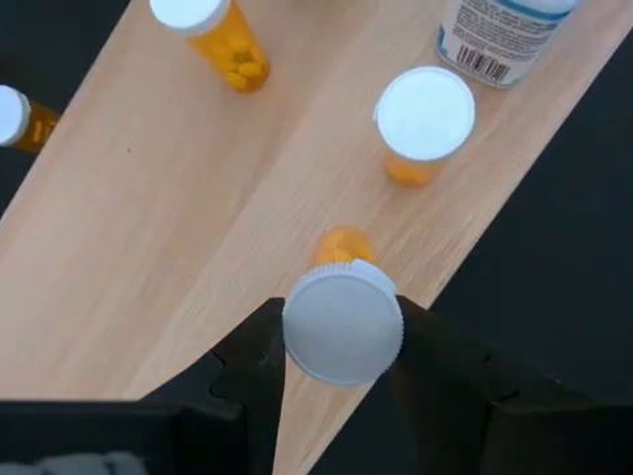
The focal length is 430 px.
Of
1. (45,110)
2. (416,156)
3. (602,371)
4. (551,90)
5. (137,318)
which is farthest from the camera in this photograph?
(45,110)

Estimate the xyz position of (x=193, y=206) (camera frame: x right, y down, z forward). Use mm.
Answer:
(-57, -14, 192)

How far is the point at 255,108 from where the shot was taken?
0.189 meters

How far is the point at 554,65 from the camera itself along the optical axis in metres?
0.170

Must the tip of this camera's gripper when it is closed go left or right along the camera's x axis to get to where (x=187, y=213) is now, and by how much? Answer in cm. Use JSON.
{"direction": "left", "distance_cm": 6.3}

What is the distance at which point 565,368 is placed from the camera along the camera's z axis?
298 millimetres

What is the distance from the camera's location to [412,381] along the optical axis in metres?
0.086

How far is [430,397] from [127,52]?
205mm

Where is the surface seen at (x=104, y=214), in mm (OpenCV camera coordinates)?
(-102, -11, 199)

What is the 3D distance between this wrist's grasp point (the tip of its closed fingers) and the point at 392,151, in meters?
0.047

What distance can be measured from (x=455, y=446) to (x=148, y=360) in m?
0.161

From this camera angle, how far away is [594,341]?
11.64 inches

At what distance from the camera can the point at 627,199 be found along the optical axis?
0.297 m

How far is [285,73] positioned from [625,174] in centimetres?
25.0

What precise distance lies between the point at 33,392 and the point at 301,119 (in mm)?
186

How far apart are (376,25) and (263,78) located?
0.053 meters

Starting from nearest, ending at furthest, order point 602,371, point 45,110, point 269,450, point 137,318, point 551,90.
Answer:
point 269,450, point 551,90, point 137,318, point 602,371, point 45,110

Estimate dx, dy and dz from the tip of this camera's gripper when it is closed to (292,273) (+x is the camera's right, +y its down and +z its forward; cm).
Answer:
(-1.5, -0.3, 7.4)

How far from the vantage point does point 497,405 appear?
0.058 m

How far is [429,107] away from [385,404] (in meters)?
0.254

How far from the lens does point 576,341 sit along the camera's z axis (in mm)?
297

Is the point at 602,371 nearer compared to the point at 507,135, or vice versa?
the point at 507,135

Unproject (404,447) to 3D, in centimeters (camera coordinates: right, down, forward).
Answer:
(6.3, 15.3, 31.1)

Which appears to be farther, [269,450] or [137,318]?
[137,318]

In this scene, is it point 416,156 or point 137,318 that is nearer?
point 416,156

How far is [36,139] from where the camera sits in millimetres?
324

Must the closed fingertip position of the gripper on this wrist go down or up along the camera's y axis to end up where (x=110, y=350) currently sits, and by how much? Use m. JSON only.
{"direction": "down", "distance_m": 0.035}
